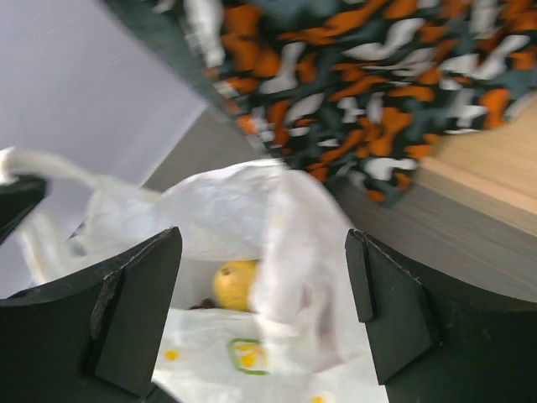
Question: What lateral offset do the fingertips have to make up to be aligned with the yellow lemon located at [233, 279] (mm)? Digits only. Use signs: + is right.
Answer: -42

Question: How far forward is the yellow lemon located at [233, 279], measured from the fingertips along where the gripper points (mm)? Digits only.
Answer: 104

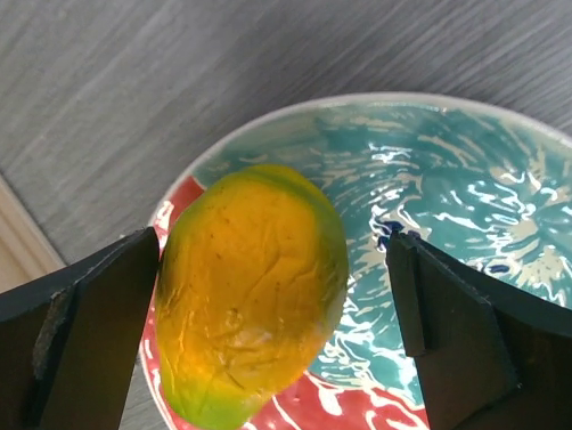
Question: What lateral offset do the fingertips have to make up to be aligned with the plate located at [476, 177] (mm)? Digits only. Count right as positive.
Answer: 65

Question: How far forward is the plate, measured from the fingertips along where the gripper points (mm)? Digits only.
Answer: 14

